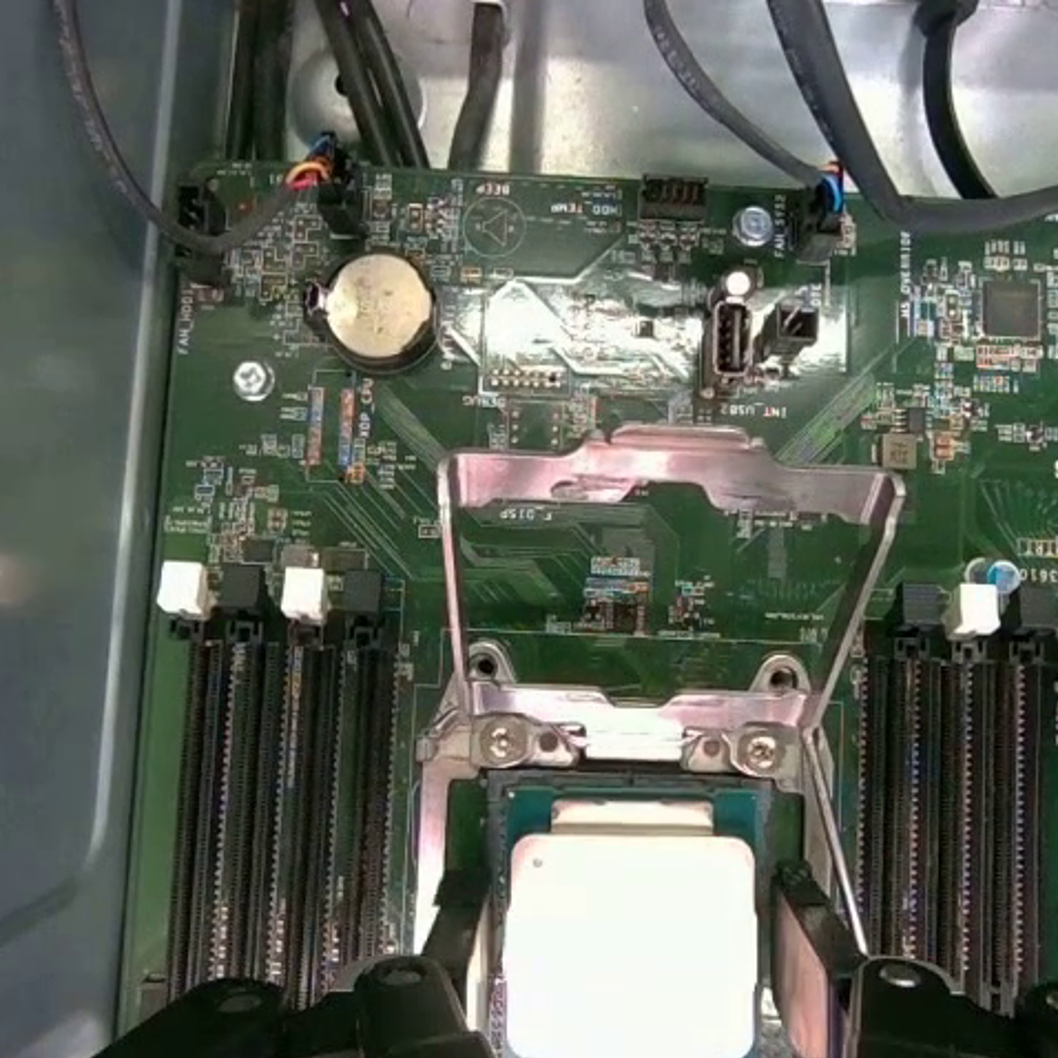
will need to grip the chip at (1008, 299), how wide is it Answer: The chip at (1008, 299) is roughly 1 centimetre across.
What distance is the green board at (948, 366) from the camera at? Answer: The depth of the green board at (948, 366) is 17 centimetres.
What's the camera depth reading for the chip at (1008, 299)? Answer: The distance between the lens and the chip at (1008, 299) is 17 centimetres.
